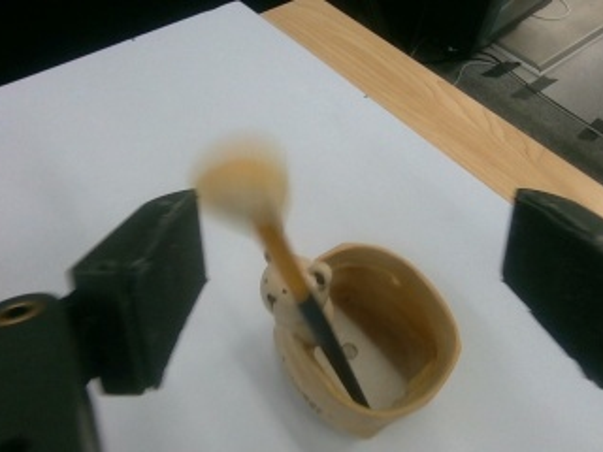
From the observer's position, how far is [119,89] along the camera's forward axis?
14.61 inches

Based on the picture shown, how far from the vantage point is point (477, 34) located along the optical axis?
1445mm

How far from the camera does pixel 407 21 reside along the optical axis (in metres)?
1.546

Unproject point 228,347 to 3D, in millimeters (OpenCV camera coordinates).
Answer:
(-42, 71, 243)

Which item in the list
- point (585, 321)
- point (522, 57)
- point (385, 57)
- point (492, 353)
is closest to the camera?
point (585, 321)

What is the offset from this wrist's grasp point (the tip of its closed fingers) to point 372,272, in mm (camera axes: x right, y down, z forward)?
(20, 16, 89)

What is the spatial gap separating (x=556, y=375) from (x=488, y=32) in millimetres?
1606

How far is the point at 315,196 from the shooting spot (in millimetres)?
305

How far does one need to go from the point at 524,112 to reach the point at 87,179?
1.493 m

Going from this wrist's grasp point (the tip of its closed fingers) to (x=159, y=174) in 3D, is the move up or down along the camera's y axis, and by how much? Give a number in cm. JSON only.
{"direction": "up", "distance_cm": 4.6}

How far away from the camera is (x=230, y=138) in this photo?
0.339 metres

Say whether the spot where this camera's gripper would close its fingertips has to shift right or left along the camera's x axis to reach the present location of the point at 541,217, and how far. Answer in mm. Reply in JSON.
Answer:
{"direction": "right", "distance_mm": 35}

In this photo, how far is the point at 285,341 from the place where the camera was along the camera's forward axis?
0.180m

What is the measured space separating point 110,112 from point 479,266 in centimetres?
31.9

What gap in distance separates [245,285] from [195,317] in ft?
0.119

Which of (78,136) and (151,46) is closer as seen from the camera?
(78,136)

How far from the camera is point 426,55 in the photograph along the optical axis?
158.3 cm

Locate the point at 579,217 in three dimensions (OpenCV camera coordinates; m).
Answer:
(0.056, -0.002, 0.079)

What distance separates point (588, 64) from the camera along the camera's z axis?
5.129ft

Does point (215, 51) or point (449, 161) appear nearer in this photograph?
point (449, 161)

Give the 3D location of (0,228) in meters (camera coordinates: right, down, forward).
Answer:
(-0.204, 0.002, 0.290)

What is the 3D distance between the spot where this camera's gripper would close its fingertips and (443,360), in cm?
8.7

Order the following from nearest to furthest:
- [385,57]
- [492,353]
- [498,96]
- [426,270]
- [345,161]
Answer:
[492,353] < [426,270] < [345,161] < [385,57] < [498,96]

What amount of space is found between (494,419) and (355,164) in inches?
7.77

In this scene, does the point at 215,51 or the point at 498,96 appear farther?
the point at 498,96

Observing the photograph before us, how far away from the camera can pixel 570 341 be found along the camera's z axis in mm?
78

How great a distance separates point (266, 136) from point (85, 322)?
285 mm
